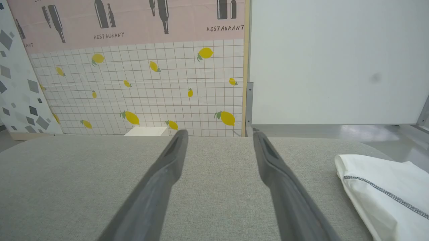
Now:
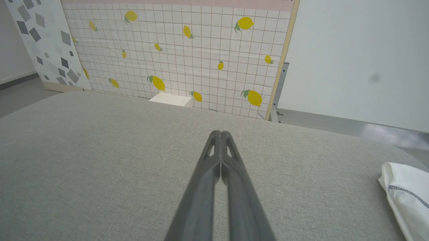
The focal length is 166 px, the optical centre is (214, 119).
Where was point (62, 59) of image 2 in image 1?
[30, 107]
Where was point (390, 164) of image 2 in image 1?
[340, 156]
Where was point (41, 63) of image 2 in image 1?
[8, 113]
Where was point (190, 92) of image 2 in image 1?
[165, 122]
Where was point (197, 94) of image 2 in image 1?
[172, 123]
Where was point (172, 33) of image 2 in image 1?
[139, 69]
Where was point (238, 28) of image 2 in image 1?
[200, 58]
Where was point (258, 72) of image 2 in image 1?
[225, 94]
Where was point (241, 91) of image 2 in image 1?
[213, 114]
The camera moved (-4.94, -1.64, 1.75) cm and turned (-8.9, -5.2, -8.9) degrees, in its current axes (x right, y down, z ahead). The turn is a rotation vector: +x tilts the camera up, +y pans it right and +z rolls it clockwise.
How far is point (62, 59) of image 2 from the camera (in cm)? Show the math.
Match in image 1: (30, 107)
Lens distortion: too large to triangulate
Estimated depth ≈ 113.6 cm
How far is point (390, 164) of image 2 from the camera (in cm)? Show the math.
Match in image 1: (340, 156)
Lens distortion: too large to triangulate
Estimated depth ≈ 25.1 cm
